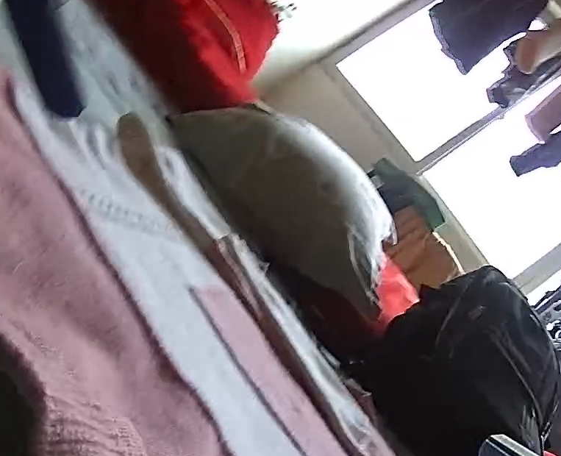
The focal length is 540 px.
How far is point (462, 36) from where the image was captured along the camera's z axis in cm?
221.4

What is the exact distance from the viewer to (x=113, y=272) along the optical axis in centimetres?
26.2

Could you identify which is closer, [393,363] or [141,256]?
[141,256]

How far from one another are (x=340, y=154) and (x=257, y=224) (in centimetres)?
37.4

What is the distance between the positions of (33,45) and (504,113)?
2868mm

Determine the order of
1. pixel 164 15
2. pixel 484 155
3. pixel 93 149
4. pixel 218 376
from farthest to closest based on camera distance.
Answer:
pixel 484 155 → pixel 164 15 → pixel 93 149 → pixel 218 376

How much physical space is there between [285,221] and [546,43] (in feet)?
4.293

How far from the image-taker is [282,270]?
79.3 centimetres

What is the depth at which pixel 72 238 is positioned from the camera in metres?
0.247

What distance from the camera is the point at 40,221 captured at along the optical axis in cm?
23.1

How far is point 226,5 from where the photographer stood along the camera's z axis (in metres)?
1.289

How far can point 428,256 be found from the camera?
6.657 feet

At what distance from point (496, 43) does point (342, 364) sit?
2.184 metres

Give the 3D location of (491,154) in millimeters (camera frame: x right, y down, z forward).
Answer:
(1098, -413, 2724)

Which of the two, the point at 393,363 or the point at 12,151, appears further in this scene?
the point at 393,363

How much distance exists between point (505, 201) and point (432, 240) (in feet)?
2.876

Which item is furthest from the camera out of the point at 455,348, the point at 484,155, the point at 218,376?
the point at 484,155

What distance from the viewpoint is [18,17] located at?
0.154 metres

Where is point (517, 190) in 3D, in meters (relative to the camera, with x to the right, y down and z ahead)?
(1.224, -0.222, 2.672)

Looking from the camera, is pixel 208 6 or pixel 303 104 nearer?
pixel 208 6

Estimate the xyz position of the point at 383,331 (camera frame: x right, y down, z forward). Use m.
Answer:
(0.164, 0.163, 0.852)

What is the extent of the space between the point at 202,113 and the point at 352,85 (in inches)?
84.40

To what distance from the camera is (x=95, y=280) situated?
9.47 inches
